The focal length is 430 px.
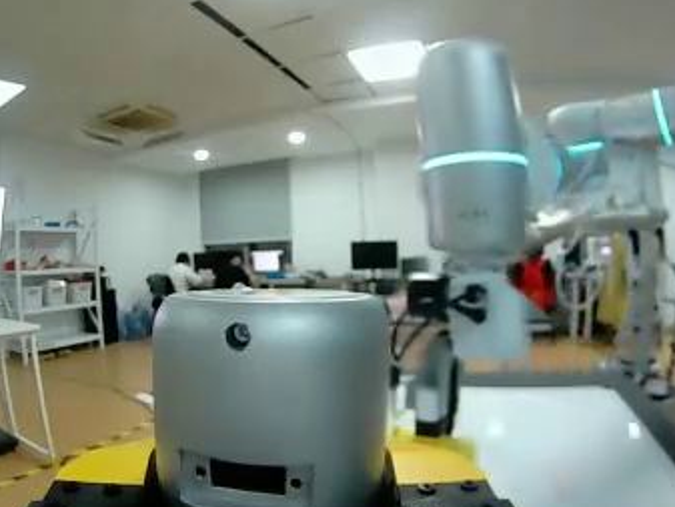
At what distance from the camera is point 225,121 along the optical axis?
14.668 feet

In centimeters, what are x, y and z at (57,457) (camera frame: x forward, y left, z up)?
(167.5, 143.1, -108.5)

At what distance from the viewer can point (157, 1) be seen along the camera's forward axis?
2.12 metres

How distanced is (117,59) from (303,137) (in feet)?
8.80

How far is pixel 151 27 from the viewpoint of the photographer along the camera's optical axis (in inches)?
94.11

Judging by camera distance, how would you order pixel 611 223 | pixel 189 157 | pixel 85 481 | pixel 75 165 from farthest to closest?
pixel 189 157, pixel 75 165, pixel 611 223, pixel 85 481

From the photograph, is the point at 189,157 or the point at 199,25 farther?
the point at 189,157

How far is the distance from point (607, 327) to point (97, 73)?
571.8cm

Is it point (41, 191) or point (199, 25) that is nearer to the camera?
point (199, 25)

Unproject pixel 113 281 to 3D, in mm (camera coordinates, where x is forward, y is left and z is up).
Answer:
(4887, 2853, -357)

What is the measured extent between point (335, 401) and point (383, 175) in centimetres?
531.5

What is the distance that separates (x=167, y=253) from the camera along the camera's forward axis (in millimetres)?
5643

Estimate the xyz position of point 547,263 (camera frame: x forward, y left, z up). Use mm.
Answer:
(4279, -2328, -99)

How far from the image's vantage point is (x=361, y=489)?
74 mm

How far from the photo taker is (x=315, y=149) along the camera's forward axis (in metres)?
5.39

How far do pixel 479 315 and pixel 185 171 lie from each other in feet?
20.39

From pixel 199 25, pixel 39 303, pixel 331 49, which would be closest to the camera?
pixel 199 25

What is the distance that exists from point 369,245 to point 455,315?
15.319 feet

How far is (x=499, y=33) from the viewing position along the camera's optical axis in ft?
9.16

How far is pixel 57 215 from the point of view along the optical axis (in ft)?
13.90

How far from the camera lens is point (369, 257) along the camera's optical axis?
5028 mm

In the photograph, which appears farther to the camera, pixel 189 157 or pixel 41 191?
pixel 189 157

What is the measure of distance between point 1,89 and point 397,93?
375.1cm
